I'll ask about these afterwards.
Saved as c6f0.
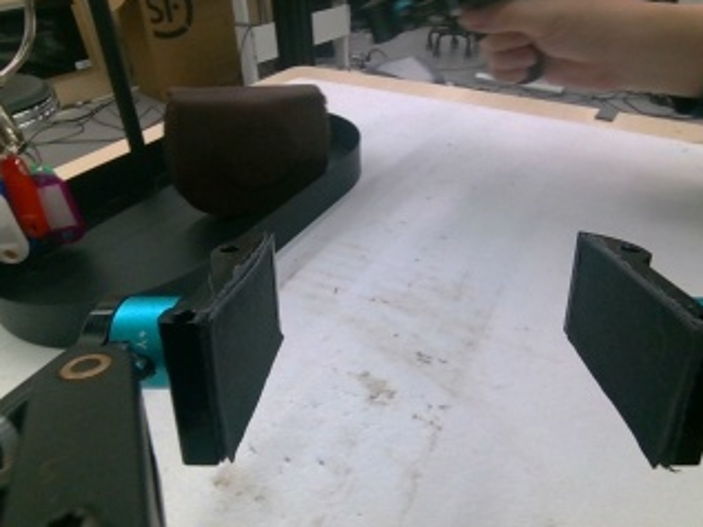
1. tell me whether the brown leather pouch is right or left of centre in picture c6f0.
Left
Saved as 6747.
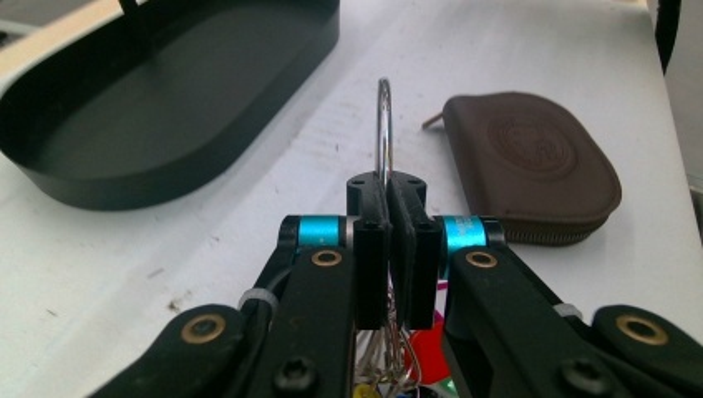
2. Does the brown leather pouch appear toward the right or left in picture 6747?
Right
